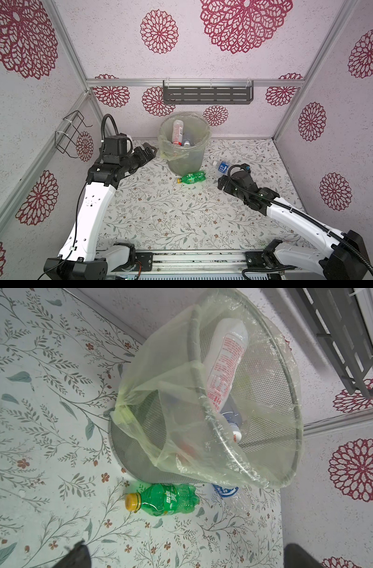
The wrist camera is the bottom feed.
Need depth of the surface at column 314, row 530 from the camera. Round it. about 72 cm
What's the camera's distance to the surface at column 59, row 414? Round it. about 37 cm
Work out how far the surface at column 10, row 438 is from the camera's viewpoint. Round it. about 32 cm
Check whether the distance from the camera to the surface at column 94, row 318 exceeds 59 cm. nope
